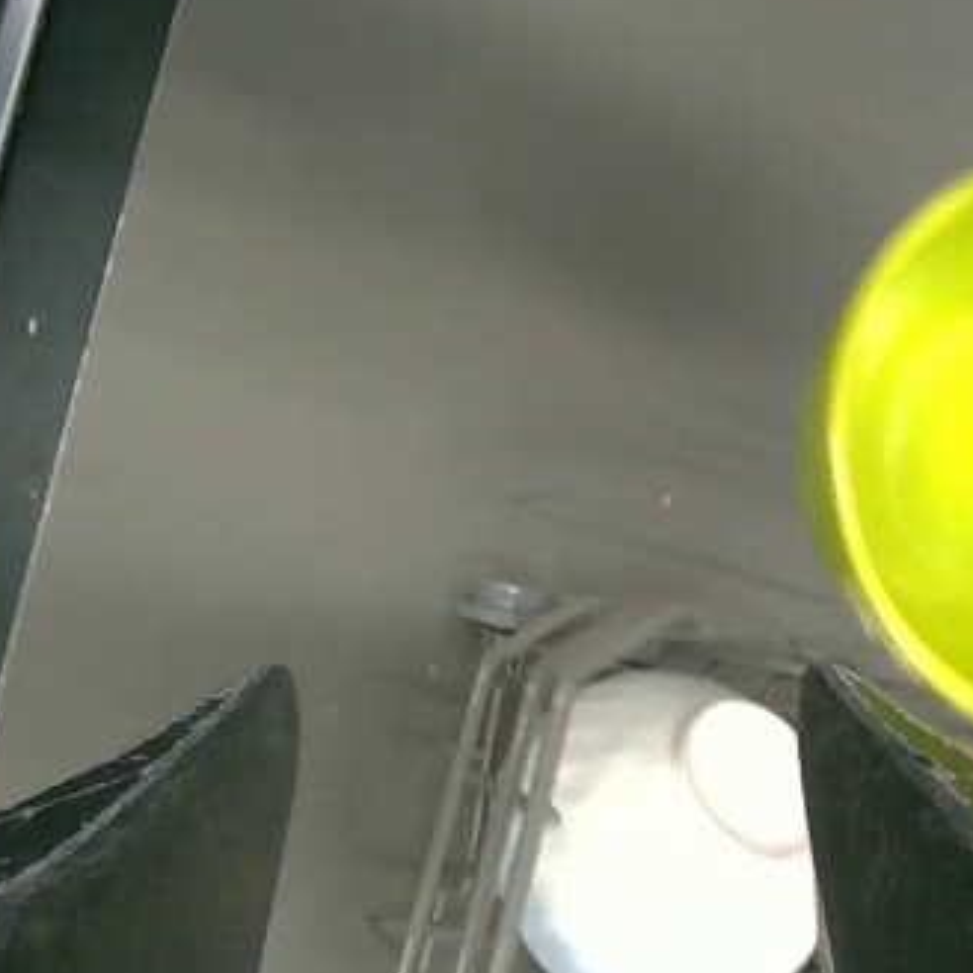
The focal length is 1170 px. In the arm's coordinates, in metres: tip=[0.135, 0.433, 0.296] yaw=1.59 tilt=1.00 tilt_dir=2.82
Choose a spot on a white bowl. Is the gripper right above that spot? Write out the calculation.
White bowl: pixel (665, 852)
Spot straight below the gripper: (175, 619)
Offset right in the picture ≈ 0.117 m
Offset up in the picture ≈ -0.064 m
Picture right, in the arm's axes = (cos(yaw), sin(yaw)) = (cos(1.59), sin(1.59)) = (-0.019, 1.000)
Picture up, in the arm's axes = (-sin(yaw), cos(yaw)) = (-1.000, -0.019)
Move = offset right · picture right + offset up · picture up = 0.117 · (-0.019, 1.000) + (-0.064) · (-1.000, -0.019) = (0.062, 0.118) m
Goal = tip + move = (0.135, 0.433) + (0.062, 0.118) = (0.197, 0.551) m
Distance to move = √(0.062² + 0.118²) = 0.133 m
Lined up (within 0.02 m)? 0.133 ≥ 0.02, so no
